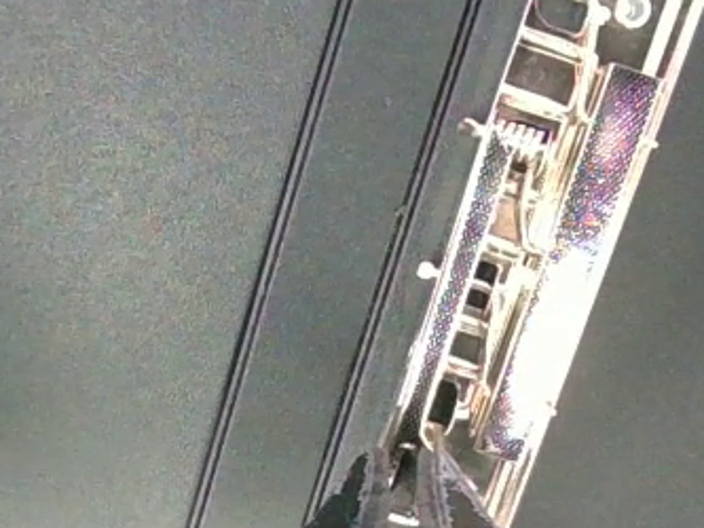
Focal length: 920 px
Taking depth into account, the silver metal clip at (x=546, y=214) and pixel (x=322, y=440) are 6 centimeters apart.
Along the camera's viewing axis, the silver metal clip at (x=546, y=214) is 15 centimeters out.
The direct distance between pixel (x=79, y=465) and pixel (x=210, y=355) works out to 3 centimeters.
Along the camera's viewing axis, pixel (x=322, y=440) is 16 centimeters out.
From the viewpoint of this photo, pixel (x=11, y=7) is 15 centimeters away.
